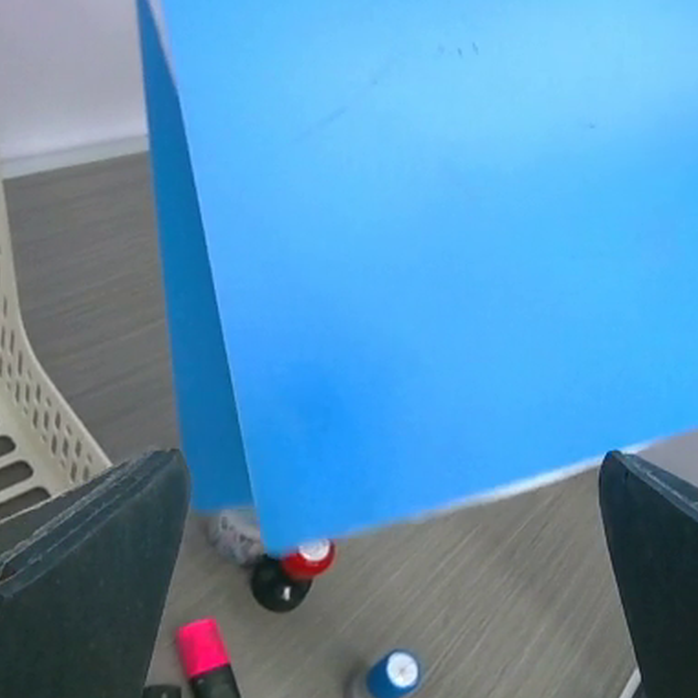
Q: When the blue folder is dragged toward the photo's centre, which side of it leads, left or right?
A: left
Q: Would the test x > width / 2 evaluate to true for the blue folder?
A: yes
